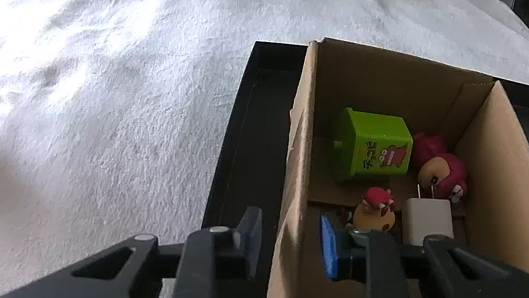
(1) Can you estimate how wide the green cube at (370, 144) actually is?
Solution: roughly 6.0 centimetres
(2) Check which of the white plug block at (424, 215) and the cardboard box at (509, 221) is farther from the camera.
Solution: the white plug block
